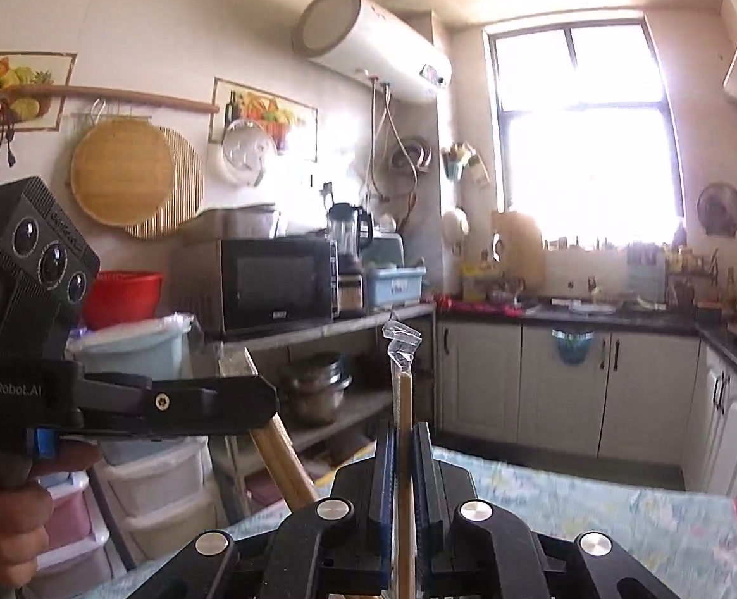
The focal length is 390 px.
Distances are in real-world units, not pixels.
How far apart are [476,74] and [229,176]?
180.4 cm

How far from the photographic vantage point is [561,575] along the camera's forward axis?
5.7 cm

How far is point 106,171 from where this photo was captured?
0.97 meters

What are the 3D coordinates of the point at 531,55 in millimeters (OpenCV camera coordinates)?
(1046, -1700, 2101)

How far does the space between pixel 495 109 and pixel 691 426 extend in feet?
6.99

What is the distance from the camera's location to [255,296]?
1.08 metres

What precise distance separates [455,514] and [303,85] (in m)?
1.96

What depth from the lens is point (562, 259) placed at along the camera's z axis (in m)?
2.02

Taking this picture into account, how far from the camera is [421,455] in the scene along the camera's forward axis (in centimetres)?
10.0

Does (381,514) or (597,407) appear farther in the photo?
(597,407)

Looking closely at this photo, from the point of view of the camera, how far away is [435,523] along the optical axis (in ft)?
0.24

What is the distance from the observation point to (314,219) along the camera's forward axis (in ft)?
5.78

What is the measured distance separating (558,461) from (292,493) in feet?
5.86

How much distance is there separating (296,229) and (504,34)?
208.6 centimetres

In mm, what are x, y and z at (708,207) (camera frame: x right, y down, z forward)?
(1767, -556, 1422)

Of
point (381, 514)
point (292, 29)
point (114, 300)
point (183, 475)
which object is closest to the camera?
point (381, 514)

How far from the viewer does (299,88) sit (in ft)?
5.41

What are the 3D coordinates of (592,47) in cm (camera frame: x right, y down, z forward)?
(138.9, -171.1, 182.6)

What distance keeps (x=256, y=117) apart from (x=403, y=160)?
2.951 ft

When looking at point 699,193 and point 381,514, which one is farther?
point 699,193

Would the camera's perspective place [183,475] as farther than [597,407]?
No

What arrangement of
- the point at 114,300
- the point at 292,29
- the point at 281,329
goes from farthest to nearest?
the point at 292,29 → the point at 281,329 → the point at 114,300

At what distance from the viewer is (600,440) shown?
1.43 m
